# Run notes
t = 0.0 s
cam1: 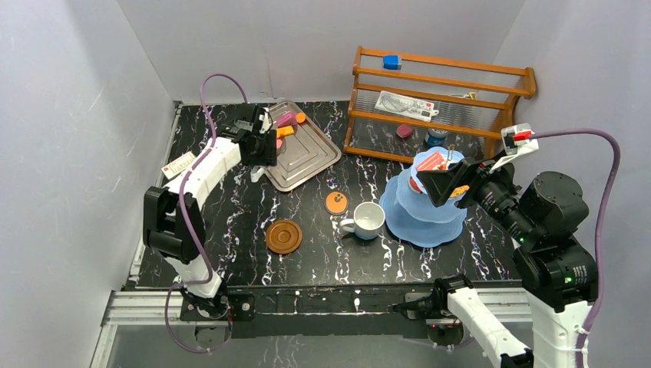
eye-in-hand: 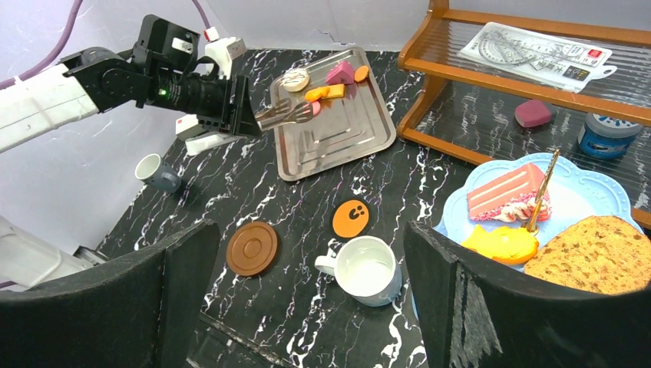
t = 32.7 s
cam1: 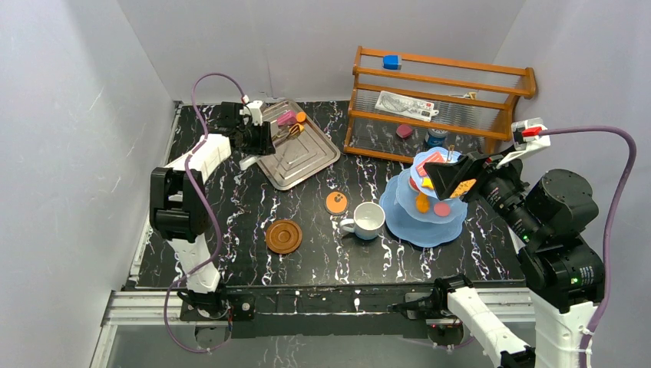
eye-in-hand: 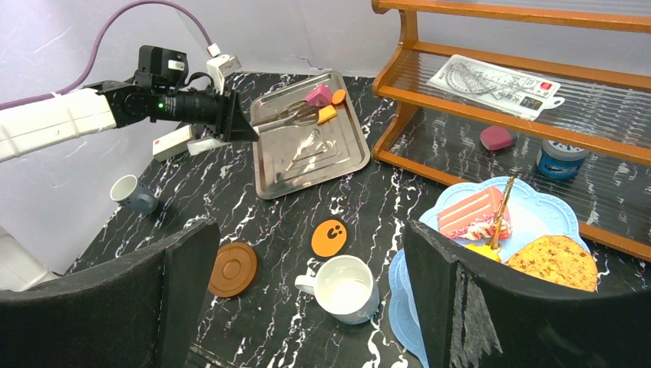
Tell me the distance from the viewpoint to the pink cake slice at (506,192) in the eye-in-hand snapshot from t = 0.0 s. It's 30.3 cm away.
